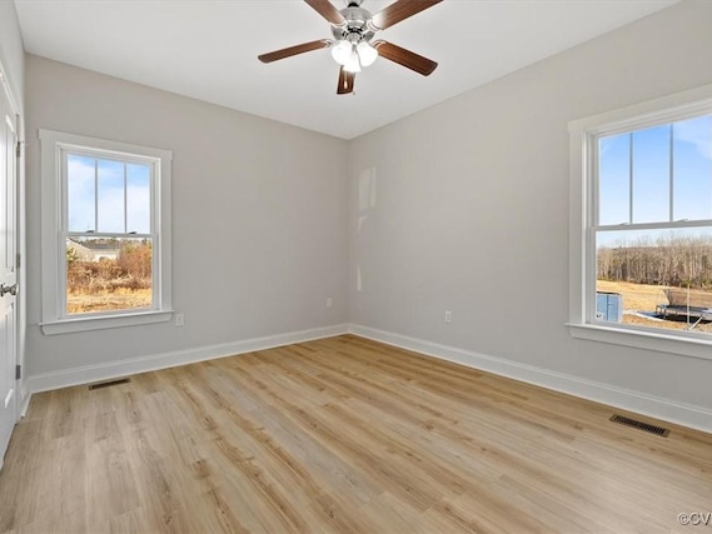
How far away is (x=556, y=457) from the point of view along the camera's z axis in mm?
2043

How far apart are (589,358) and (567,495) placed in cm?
145

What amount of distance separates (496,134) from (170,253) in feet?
11.2

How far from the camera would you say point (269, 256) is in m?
4.40

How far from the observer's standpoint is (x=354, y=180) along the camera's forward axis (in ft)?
16.6

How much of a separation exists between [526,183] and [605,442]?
2092 millimetres

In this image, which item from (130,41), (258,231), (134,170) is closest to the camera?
(130,41)

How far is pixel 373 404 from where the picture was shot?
2.76 metres

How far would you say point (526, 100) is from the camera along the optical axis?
3212mm

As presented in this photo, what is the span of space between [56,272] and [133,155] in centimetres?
125

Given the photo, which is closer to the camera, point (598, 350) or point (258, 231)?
point (598, 350)

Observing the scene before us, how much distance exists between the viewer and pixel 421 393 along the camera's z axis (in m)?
2.97

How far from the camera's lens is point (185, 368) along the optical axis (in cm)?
362

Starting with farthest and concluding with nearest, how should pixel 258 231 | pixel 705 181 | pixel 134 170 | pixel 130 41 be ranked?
pixel 258 231 → pixel 134 170 → pixel 130 41 → pixel 705 181

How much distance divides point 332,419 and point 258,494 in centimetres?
84

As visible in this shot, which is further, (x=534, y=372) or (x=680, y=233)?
(x=534, y=372)

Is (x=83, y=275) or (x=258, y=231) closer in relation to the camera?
(x=83, y=275)

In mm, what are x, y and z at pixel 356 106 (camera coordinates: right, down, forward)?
(-1, -1797, 4040)

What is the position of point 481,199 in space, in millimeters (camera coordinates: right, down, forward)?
(1241, -670, 3575)

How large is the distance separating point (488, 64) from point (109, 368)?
440cm

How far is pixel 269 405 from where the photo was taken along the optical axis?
8.95ft

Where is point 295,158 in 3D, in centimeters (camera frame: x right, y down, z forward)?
(-77, -140, 462)

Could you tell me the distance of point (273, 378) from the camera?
3321mm
